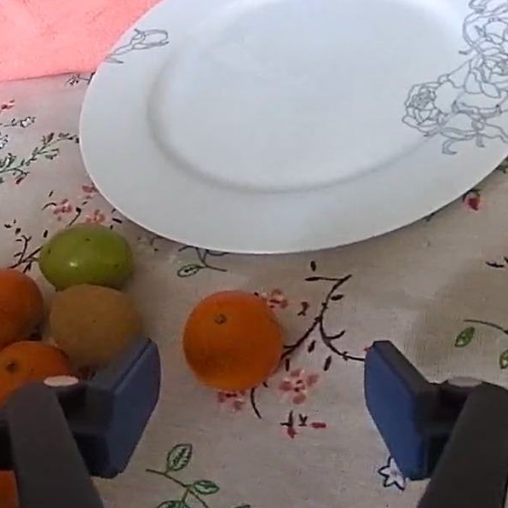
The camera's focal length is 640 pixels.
Jaw opening for the small orange fruit @ x=232, y=332? Answer: 3.0cm
Between the pink towel and the small orange fruit @ x=232, y=332, which is at greater depth? Answer: the pink towel
Between the pink towel @ x=66, y=9 and the small orange fruit @ x=232, y=332, what's the distance? Answer: 25.9cm
Let me know the depth of the white plate. Answer: 27.0cm
